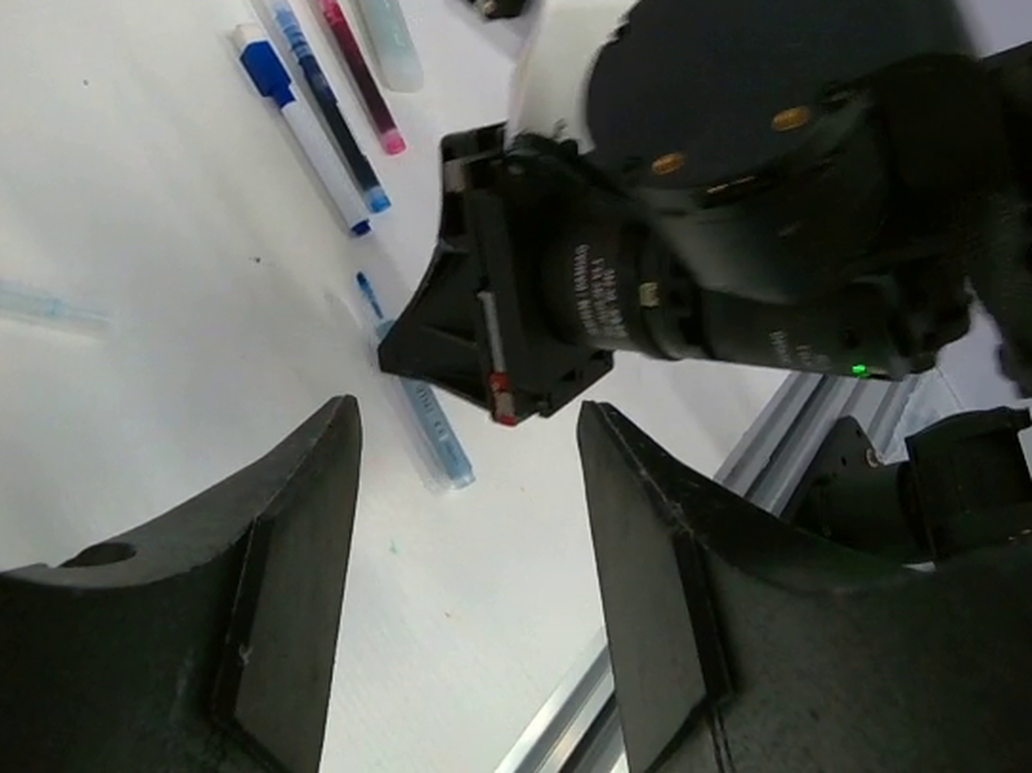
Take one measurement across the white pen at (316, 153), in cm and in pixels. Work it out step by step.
Physical span ≈ 11.6 cm
Opposite edges: (239, 26), (364, 232)
Span in pixels = √((364 - 239)² + (232 - 26)²) = 241 px
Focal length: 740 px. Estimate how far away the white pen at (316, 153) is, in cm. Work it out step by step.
Depth = focal length · physical span / span in pixels = 740 · 11.6 / 241 = 35.6 cm
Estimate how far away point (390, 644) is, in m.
0.29
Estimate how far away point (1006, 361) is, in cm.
16.8
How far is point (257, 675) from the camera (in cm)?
7.7
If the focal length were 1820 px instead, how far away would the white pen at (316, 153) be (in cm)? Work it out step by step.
Depth = focal length · physical span / span in pixels = 1820 · 11.6 / 241 = 87.6 cm
